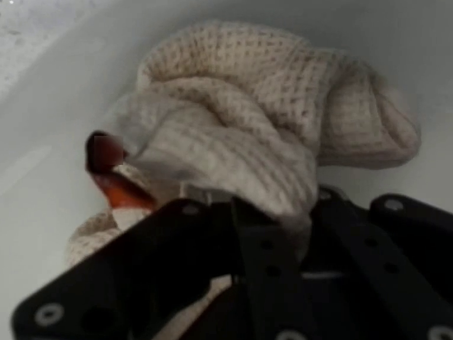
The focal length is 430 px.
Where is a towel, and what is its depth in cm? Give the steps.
Pixel: (254, 105)
Opposite edges: (114, 143), (419, 133)
Apparent span = sqrt((419 - 114)^2 + (143 - 133)^2) = 305 px
Physical span ≈ 10.4 cm
Depth = focal length * physical span / apparent span = 430 * 10.4 / 305 = 14.7 cm
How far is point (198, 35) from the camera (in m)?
0.152
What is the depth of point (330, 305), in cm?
8.8
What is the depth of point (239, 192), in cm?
12.6
